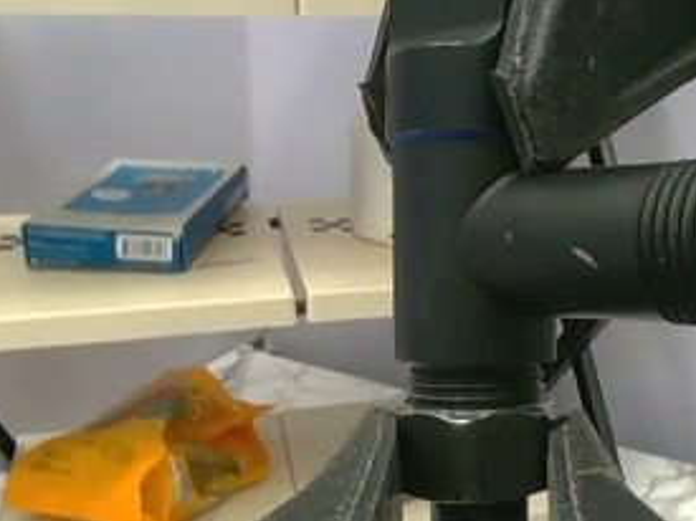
Is the surface at (661,484) or is the surface at (426,216) the farther one from the camera?
Answer: surface at (661,484)
how far is the surface at (34,173) from the surface at (661,484) in real life
(in cm)
Answer: 61.7
Is the surface at (246,405) in excess of 200 cm from the lens?
Answer: No
Which lies at the greater depth: the surface at (656,29) or the surface at (34,173)?
Answer: surface at (34,173)
Please compute the straight-line distance between the surface at (231,46) and the surface at (426,216). (in cm)
Answer: 98.4
